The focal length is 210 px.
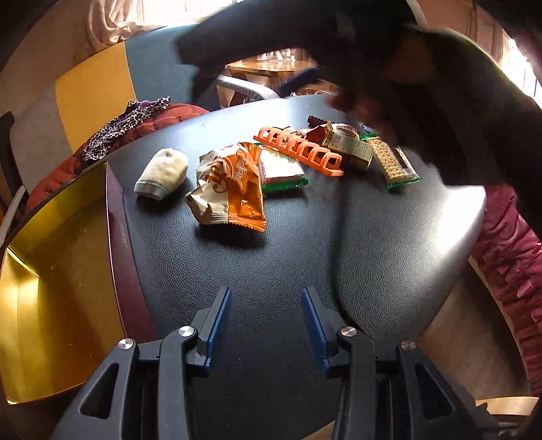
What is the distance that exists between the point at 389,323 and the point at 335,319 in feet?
0.338

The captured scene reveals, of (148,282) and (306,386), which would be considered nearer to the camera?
(306,386)

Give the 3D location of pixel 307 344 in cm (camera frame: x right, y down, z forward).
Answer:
(3.1, 8.2, 14.2)

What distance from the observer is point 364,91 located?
0.088m

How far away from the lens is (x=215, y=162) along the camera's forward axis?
7.52 inches

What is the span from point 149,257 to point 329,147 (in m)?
0.262

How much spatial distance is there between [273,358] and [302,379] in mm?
28

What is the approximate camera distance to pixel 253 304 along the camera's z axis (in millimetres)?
163

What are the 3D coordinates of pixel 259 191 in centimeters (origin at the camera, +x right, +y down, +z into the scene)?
(-0.7, -4.5, 20.2)

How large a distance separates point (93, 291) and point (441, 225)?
43.4cm

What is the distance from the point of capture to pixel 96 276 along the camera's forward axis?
17.3 centimetres

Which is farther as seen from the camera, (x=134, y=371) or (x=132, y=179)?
(x=132, y=179)

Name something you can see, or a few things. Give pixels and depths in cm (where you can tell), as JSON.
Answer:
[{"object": "orange plastic rack", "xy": [298, 151], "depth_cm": 24.4}, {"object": "orange snack bag", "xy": [234, 183], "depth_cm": 19.8}, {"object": "green cracker pack", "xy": [281, 169], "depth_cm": 23.9}, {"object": "black padded table", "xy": [271, 257], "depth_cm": 18.9}, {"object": "dark red wall", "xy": [112, 237], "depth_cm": 14.1}, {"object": "pink cloth", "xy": [508, 237]}]

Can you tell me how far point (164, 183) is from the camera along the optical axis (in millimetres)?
223

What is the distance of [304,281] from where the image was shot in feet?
0.573

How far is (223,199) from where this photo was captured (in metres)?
0.201

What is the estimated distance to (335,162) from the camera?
0.824 feet

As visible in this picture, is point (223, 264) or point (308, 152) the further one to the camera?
point (308, 152)
